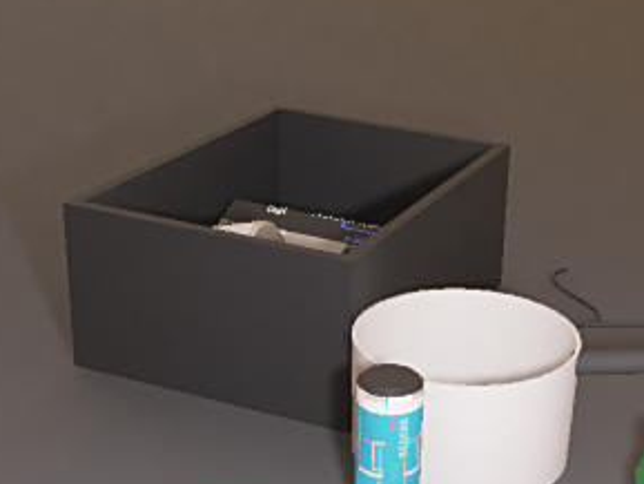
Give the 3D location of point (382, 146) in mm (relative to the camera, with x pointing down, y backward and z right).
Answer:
(-111, -1574, 71)

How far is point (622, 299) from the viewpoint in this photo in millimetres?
1530

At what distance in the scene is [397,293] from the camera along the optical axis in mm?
1289

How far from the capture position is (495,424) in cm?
109.5

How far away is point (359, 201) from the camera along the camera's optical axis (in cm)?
161.3

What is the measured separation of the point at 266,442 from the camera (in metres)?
1.228

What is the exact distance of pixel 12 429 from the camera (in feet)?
4.110

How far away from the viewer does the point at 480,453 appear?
110.5 cm

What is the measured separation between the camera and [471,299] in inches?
49.82

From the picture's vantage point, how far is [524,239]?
170.6cm
